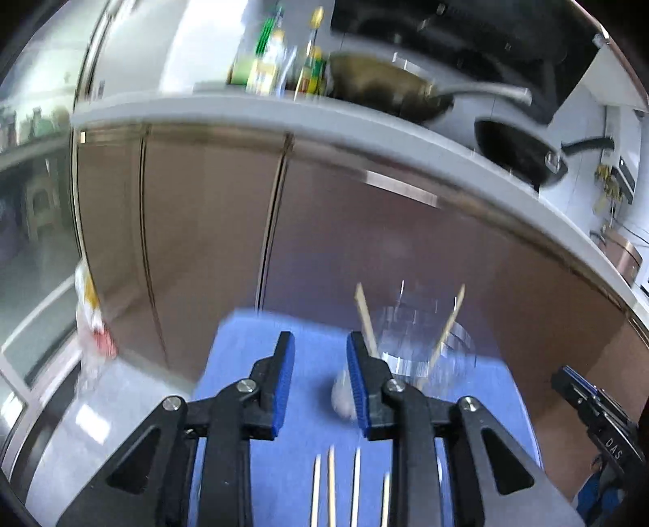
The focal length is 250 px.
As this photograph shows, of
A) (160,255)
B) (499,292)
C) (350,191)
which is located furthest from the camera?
(160,255)

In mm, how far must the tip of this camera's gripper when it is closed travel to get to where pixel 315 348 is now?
268

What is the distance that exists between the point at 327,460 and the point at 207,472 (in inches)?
10.27

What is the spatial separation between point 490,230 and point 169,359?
0.79m

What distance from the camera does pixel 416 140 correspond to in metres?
0.26

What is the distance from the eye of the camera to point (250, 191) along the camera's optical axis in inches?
12.93

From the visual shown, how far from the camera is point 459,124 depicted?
67.3 centimetres

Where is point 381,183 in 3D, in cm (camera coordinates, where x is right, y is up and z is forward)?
(7.8, 11.7, 30.4)

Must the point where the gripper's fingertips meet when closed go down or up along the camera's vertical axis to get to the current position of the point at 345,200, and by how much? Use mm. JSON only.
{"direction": "up", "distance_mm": 131}

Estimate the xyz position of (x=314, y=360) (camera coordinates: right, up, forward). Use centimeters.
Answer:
(-1.1, -13.3, 36.3)

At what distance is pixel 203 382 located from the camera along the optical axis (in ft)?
0.92

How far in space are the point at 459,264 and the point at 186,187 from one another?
0.44 meters

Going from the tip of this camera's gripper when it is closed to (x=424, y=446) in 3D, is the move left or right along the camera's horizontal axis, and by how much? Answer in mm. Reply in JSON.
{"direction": "right", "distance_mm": 28}

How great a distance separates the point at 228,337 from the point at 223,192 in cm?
21.9

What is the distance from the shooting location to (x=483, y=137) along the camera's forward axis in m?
0.49

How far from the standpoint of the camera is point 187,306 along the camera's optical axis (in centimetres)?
45.3

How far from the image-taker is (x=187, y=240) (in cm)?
37.9

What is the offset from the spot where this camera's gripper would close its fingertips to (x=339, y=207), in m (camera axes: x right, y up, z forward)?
(0.024, 0.123, 0.197)

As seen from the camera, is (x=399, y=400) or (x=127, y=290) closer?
(x=399, y=400)

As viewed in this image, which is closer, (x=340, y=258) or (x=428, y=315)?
(x=340, y=258)

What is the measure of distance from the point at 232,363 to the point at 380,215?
29.0 cm

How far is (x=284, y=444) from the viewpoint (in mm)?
239

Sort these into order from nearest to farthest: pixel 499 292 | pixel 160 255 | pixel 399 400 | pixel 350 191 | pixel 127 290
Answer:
pixel 399 400, pixel 350 191, pixel 499 292, pixel 160 255, pixel 127 290

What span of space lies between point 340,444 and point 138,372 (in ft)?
2.55

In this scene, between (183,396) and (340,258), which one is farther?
(183,396)

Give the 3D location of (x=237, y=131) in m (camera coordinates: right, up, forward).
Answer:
(-0.115, 0.193, 0.286)

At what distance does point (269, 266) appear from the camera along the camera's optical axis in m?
0.39
